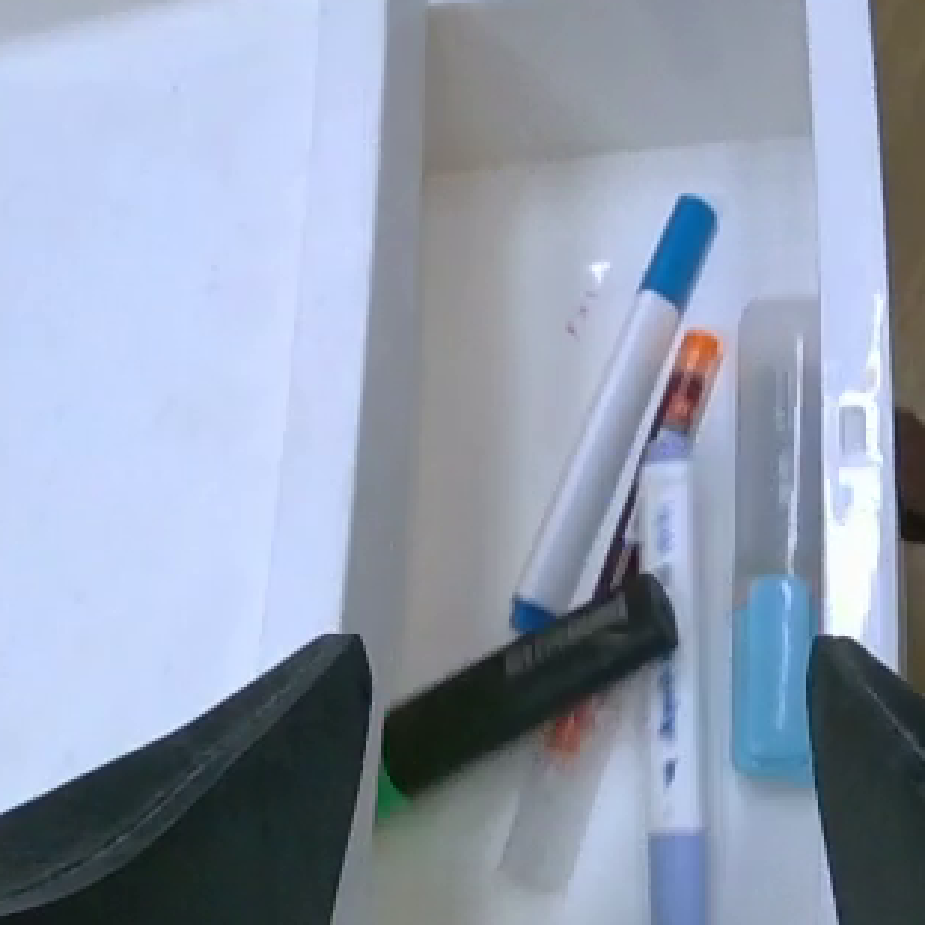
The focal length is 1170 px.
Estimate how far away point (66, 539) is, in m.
0.246
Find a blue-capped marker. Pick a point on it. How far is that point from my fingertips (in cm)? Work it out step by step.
Where the fingertips would meet: pixel (585, 664), depth ≈ 14.9 cm
Blue-capped marker: pixel (637, 370), depth ≈ 30.1 cm
Forward = object depth - fingertip depth = 30.1 - 14.9 = 15.2 cm
Right of the fingertips ≈ 0.7 cm
Down from the fingertips ≈ -5.7 cm
Total distance = √(forward² + right² + down²) = √(15.2² + 0.7² + (-5.7)²) = 16.2 cm
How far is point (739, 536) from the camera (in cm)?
27.8
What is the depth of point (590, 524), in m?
0.291
